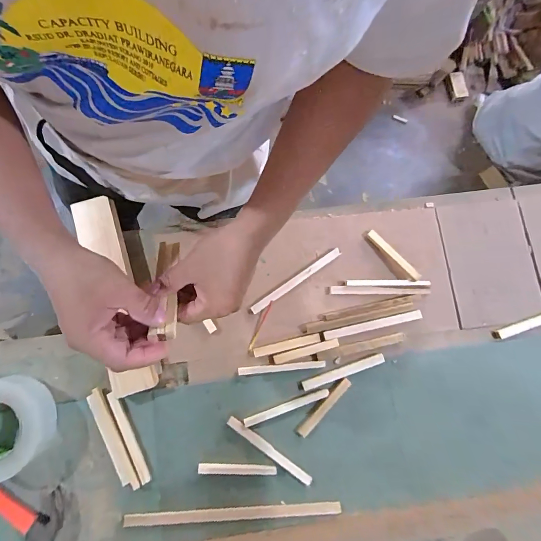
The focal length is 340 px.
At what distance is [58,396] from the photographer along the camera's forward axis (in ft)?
1.72

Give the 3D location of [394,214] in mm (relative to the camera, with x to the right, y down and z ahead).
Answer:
(217, -102, 620)

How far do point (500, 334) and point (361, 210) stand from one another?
0.984 ft

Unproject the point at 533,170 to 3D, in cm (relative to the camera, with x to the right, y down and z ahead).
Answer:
(97.5, -37.7, 132.8)

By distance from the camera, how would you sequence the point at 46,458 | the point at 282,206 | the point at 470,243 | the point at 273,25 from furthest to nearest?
the point at 470,243, the point at 46,458, the point at 282,206, the point at 273,25

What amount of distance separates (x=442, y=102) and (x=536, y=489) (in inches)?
61.37

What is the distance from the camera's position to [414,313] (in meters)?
0.59

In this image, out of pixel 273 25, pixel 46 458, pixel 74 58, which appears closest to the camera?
pixel 273 25

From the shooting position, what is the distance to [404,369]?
581 millimetres

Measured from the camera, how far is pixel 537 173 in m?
1.32

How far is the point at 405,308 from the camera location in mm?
586

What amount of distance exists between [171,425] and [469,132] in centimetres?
172.5

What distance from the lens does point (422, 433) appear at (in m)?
0.56

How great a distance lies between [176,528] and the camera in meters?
0.52

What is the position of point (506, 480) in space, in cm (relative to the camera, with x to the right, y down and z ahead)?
(33.5, 29.7, 54.7)

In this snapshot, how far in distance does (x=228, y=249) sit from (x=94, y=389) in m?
0.35

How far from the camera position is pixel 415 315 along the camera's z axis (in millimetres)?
588

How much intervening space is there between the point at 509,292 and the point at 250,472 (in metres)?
0.51

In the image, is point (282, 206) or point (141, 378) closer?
point (282, 206)

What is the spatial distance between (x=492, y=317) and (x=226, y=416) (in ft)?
1.51

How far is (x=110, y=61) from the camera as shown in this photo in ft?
0.76

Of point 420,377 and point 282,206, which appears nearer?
point 282,206
